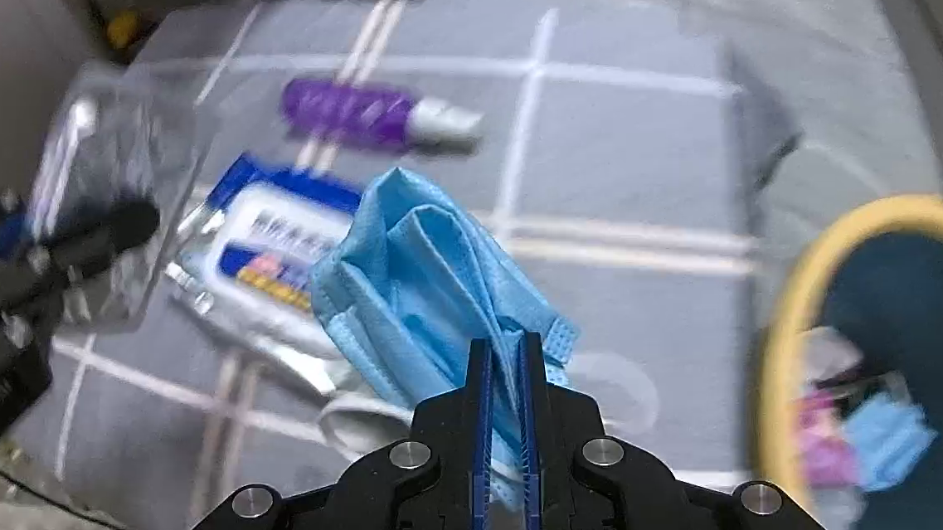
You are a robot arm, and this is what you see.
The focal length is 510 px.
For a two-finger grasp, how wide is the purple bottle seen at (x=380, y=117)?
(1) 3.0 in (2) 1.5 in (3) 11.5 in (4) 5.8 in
2

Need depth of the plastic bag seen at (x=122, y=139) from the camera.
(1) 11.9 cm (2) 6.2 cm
1

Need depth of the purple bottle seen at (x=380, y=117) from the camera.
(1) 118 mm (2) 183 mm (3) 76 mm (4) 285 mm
4

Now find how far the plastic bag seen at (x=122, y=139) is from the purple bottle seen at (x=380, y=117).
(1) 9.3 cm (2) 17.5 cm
2

